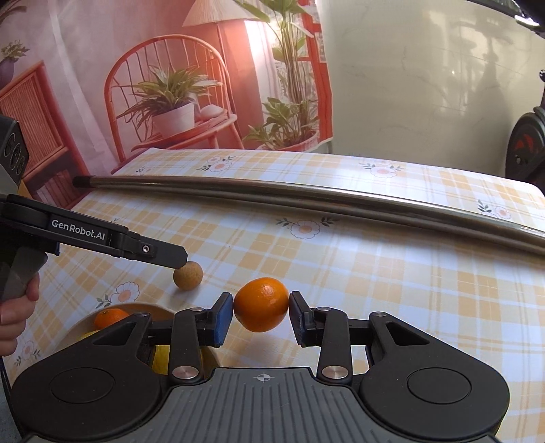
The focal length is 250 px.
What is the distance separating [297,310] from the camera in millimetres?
116

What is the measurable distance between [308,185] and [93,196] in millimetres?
455

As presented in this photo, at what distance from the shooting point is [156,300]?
0.759 feet

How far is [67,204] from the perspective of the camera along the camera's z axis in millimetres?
607

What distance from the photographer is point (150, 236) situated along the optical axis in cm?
31.3

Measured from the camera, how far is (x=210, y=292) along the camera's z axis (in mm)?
229

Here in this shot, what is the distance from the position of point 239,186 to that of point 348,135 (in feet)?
3.65

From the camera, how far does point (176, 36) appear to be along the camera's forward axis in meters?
0.55

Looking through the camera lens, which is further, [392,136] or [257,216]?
[392,136]

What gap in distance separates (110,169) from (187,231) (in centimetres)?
55.0

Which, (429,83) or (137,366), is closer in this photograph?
(137,366)

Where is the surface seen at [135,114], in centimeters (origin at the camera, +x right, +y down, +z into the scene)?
(-37.3, -36.7, 62.3)

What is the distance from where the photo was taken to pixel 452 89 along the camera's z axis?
78.6 centimetres

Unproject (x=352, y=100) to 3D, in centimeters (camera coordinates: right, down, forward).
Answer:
(44.9, -67.9, 106.3)

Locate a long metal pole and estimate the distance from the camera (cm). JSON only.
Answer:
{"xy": [306, 196], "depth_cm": 27.4}

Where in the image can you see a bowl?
(155, 312)

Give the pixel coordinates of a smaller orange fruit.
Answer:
(111,317)

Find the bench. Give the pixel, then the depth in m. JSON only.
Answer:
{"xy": [374, 272], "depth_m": 0.208}

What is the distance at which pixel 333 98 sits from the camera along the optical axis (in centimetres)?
102.6

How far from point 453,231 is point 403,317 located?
11.5 centimetres

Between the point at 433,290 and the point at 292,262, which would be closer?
the point at 433,290
